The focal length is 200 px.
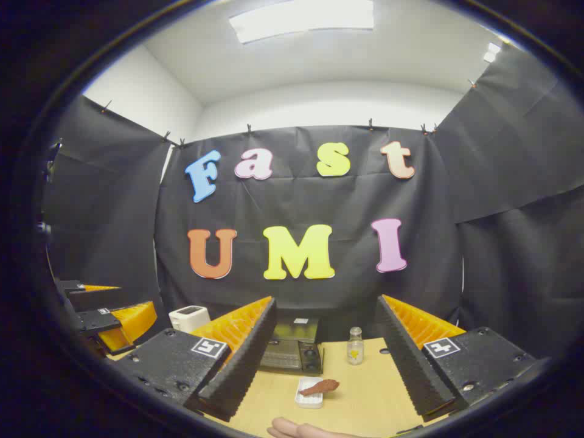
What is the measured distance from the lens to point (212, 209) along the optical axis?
3.569ft

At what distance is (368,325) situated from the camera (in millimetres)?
800

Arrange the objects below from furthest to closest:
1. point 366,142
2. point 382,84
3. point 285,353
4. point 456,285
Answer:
1. point 382,84
2. point 366,142
3. point 456,285
4. point 285,353

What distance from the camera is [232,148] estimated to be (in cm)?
117.9

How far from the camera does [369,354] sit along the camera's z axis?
1.856ft

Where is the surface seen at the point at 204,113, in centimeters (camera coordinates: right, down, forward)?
(-118.6, -149.9, 195.8)

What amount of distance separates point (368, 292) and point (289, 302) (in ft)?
1.311

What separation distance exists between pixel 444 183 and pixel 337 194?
2.139ft

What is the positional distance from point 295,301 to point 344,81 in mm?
2560

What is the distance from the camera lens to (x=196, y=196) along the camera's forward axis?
3.637 feet

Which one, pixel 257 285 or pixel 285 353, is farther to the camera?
pixel 257 285

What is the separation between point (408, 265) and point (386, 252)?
149 mm

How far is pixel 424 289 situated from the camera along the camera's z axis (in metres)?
0.769

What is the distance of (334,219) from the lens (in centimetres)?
98.8

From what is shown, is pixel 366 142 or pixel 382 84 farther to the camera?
pixel 382 84

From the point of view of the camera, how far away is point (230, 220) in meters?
1.056

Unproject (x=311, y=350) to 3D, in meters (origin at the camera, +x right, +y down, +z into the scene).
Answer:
(0.037, 0.445, 0.460)
